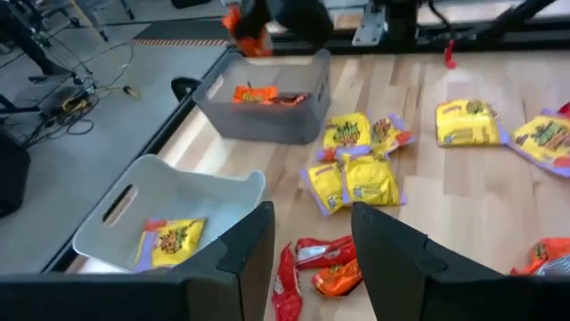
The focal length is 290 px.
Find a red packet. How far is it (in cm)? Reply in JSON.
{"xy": [319, 253], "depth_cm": 30.3}
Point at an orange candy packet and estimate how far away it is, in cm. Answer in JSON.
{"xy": [337, 279], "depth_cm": 28.1}
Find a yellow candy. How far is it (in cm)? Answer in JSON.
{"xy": [468, 124], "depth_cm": 37.2}
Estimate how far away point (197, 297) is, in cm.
3.8
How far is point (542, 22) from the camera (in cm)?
46.2
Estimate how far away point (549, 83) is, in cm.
40.4
